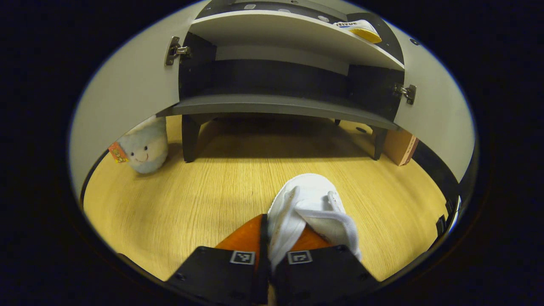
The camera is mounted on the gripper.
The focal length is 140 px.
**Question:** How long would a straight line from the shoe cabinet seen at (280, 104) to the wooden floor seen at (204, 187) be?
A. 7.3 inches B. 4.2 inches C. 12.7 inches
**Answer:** A

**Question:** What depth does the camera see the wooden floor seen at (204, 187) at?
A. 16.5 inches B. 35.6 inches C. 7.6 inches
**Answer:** C

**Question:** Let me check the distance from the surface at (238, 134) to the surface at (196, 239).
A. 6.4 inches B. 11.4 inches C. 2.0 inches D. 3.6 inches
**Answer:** B

